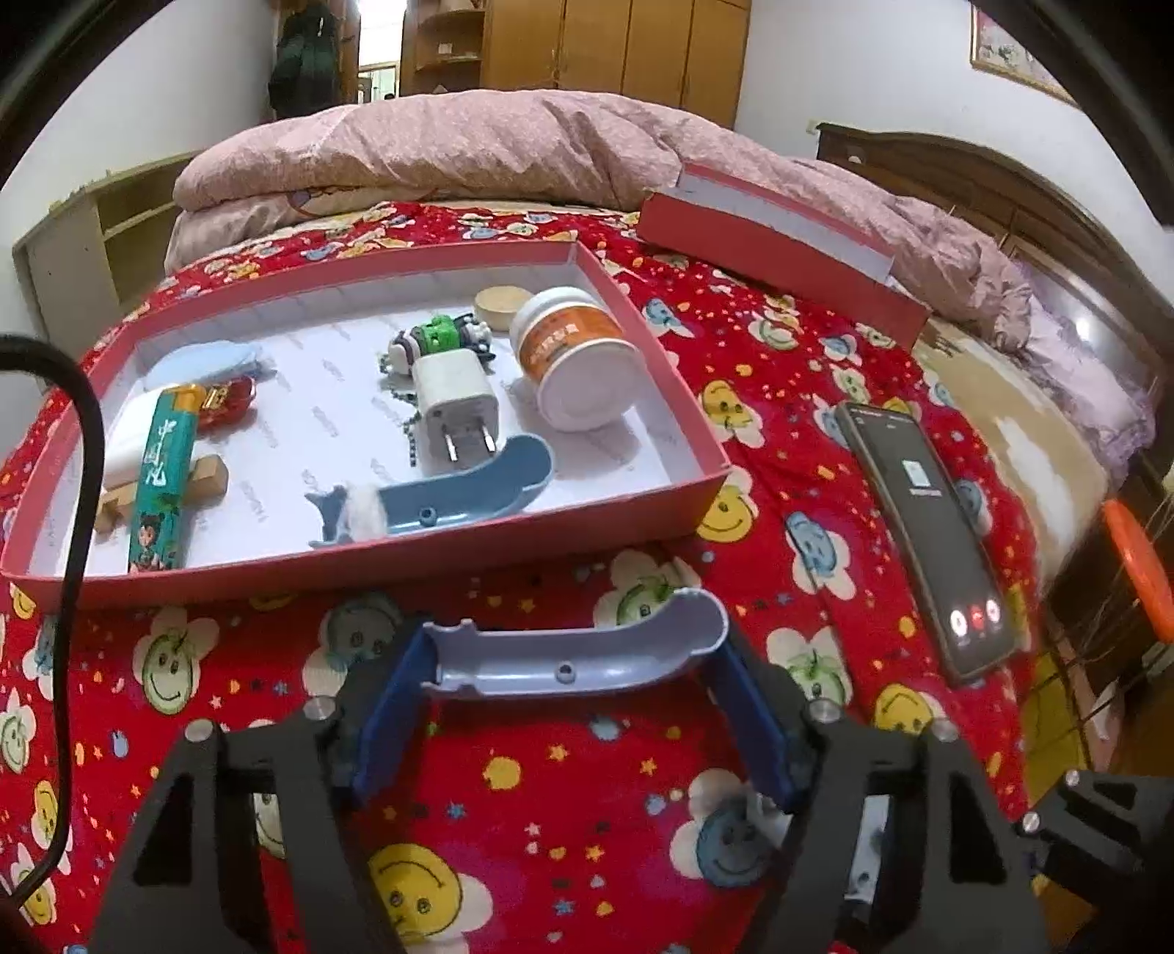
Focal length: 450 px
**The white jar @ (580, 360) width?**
The white jar @ (580, 360): about 3.5 cm.

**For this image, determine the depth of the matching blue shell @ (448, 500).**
The depth is 13.5 cm.

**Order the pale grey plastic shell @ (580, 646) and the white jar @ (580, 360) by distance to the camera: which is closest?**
The pale grey plastic shell sits closer.

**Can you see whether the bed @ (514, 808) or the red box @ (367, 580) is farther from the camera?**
The red box, it's more distant.

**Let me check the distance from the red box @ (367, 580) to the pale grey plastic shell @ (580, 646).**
I'd say 6.1 cm.

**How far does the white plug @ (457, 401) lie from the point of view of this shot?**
Estimated at 13.7 cm.

